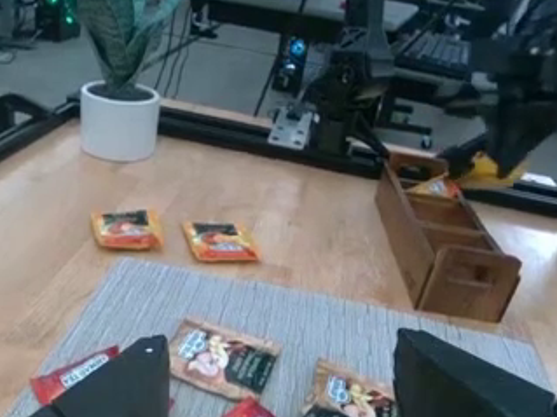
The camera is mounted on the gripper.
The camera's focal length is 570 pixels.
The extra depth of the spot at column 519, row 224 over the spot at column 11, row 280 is 300 mm.
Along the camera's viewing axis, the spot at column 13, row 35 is 4308 mm out.
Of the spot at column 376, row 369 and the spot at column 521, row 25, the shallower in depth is the spot at column 376, row 369.
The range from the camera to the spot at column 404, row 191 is 628 mm.
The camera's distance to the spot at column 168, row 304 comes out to 434 mm.
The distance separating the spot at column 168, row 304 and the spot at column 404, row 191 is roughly 308 mm.
